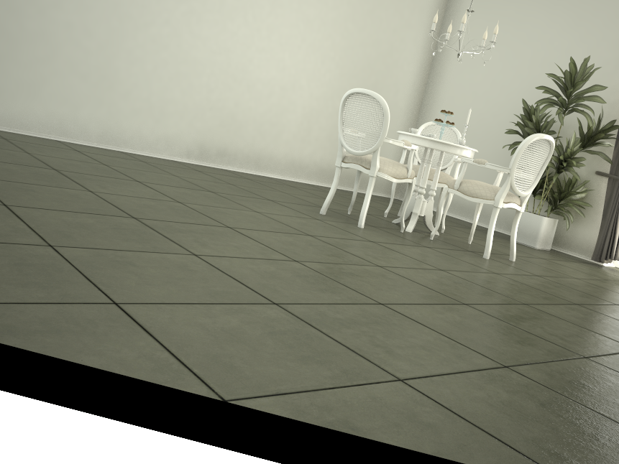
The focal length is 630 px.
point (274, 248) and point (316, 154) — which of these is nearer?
point (274, 248)

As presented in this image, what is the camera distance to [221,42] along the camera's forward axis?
655cm

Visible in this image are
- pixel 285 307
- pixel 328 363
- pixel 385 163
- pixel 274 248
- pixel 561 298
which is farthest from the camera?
pixel 385 163

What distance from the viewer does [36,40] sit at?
540cm

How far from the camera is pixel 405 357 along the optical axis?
6.96ft

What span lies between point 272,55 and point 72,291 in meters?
5.50

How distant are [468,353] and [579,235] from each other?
531 centimetres

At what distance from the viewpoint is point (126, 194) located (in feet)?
12.6

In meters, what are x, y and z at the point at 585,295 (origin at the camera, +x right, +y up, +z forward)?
(1.89, -0.43, 4.41)

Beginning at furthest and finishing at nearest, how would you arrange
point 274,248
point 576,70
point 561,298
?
point 576,70, point 561,298, point 274,248

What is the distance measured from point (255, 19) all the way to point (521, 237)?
3744 mm

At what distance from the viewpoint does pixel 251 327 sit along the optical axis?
6.67 ft

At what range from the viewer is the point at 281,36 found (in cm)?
700

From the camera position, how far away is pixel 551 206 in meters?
6.77

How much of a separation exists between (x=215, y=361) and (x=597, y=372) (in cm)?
161

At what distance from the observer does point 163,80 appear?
6.26 meters

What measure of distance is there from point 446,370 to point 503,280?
2.24 m

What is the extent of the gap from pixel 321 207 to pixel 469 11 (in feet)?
7.14

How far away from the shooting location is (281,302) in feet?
7.82

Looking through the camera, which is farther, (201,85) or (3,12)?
(201,85)

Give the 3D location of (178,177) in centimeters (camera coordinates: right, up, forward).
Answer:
(-108, 45, 525)

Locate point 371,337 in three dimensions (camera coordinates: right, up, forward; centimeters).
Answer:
(21, -36, 224)

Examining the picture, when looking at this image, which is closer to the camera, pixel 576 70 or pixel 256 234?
pixel 256 234
